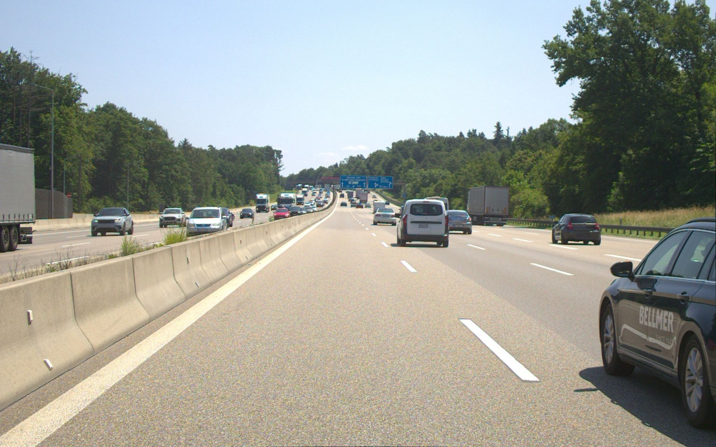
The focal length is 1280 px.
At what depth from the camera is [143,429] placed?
8534 millimetres

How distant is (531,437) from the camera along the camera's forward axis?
8.37 m

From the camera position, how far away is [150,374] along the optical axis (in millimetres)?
11070

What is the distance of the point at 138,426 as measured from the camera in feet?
28.0

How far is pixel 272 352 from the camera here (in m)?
12.8

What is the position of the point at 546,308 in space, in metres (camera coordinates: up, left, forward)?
(-1.32, -2.83, 18.91)

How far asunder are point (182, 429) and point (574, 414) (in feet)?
9.42

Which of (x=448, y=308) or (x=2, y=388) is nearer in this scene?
(x=2, y=388)

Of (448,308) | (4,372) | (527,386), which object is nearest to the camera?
(4,372)

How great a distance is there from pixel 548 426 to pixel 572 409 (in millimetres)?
829

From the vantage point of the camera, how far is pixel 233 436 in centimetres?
824

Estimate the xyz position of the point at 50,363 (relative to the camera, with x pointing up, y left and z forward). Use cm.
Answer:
(-117, 248, 1042)

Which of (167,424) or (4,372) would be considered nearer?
(167,424)

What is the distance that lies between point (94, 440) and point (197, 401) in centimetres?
159

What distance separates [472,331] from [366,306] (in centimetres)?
365

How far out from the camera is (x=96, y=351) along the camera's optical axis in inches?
474

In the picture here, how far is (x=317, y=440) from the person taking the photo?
26.6 ft

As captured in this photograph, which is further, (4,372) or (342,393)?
(342,393)

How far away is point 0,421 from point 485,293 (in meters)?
14.0

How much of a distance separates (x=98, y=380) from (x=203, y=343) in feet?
9.76

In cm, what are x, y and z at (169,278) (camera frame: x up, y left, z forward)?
(-81, 258, 1775)

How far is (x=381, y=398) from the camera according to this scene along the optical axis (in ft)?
32.7

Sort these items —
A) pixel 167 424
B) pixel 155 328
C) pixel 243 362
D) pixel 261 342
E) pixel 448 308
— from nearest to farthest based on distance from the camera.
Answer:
1. pixel 167 424
2. pixel 243 362
3. pixel 261 342
4. pixel 155 328
5. pixel 448 308
